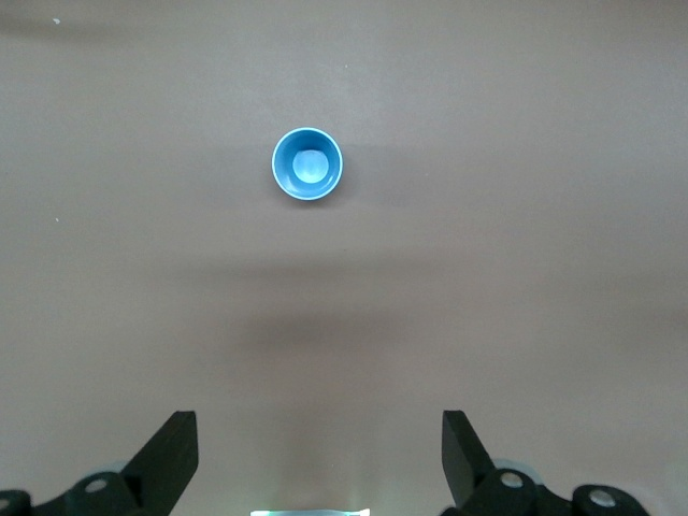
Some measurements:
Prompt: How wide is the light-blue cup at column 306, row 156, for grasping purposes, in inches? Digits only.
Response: 3.4

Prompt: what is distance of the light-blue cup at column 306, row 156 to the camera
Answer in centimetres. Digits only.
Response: 53.1

